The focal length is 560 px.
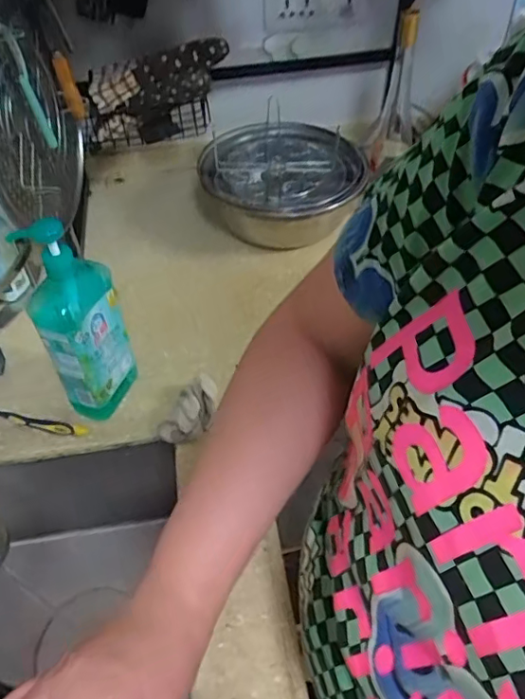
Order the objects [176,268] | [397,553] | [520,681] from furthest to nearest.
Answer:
[176,268] > [397,553] > [520,681]

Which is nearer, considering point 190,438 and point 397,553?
point 397,553

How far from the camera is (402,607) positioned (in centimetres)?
29.9

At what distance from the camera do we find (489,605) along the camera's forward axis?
23.4 cm

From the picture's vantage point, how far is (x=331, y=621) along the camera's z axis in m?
0.404

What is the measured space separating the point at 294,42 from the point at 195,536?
0.912 metres

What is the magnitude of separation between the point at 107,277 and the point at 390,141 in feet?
1.803

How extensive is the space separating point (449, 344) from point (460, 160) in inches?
3.74

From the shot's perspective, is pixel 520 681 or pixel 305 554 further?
pixel 305 554

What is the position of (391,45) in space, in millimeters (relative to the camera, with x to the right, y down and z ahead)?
(239, -562, 1032)

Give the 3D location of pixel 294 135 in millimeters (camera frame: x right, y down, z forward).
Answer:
(58, -389, 1014)

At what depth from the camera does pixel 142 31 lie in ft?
3.247

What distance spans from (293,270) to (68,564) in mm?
564

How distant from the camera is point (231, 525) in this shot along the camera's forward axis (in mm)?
387

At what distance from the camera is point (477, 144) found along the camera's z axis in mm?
271

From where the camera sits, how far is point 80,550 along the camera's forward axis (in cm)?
84.1

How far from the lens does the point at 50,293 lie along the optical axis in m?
0.619

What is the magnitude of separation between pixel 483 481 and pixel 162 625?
221 mm

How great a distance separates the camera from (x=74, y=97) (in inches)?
32.24

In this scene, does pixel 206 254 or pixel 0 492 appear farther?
pixel 206 254

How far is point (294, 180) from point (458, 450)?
77.2cm

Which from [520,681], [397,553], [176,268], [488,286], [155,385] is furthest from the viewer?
[176,268]

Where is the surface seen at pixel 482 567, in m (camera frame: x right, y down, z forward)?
(0.094, 0.093, 0.239)
